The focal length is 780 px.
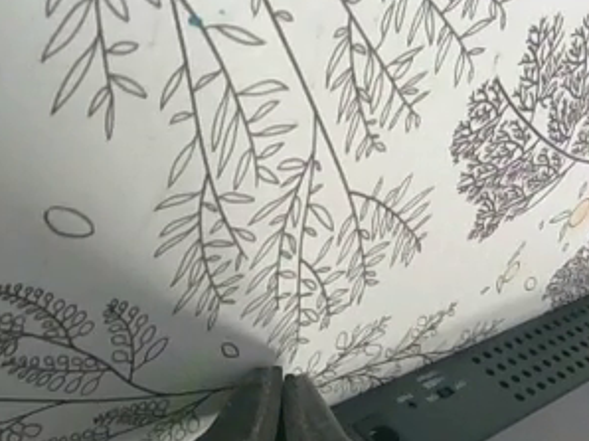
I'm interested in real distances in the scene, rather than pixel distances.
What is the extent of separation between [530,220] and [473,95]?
5.7 cm

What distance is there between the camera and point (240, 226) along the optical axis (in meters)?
0.12

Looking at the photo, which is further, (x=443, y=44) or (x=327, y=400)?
(x=327, y=400)

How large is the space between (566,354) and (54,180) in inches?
6.55

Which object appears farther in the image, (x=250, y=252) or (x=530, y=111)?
(x=530, y=111)

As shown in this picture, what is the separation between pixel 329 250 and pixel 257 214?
0.074ft

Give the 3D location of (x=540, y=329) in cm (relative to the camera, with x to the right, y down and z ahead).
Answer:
(7.1, 3.1, 22.1)

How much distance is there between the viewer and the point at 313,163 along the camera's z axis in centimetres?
12.2

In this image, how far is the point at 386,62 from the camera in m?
0.12

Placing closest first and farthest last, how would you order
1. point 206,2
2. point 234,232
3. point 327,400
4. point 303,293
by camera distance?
point 206,2
point 234,232
point 303,293
point 327,400

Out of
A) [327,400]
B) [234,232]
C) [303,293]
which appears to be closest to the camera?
[234,232]

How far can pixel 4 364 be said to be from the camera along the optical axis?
10.3cm

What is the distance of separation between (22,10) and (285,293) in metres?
0.07

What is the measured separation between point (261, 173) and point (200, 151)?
1.3 centimetres

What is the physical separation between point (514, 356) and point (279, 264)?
0.10 metres

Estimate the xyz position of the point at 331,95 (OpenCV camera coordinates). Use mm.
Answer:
(5, -18, 116)

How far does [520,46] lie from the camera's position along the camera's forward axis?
142 millimetres

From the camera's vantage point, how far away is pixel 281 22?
0.10 m

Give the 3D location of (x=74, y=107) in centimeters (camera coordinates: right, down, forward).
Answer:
(-2.5, -1.3, 9.0)

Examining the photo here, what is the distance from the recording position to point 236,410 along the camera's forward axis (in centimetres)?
11.5

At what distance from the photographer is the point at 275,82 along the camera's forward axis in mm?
108

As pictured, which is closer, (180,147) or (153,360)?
(180,147)

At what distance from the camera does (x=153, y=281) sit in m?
0.11
